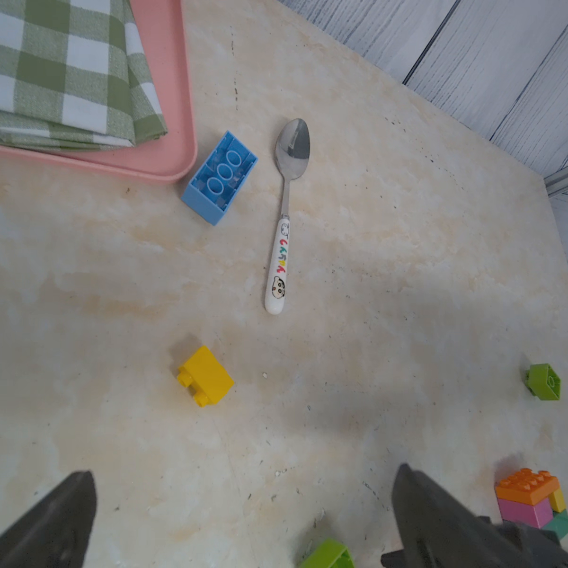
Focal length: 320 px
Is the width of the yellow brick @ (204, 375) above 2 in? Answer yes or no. no
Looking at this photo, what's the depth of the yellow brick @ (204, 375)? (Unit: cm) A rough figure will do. 20 cm
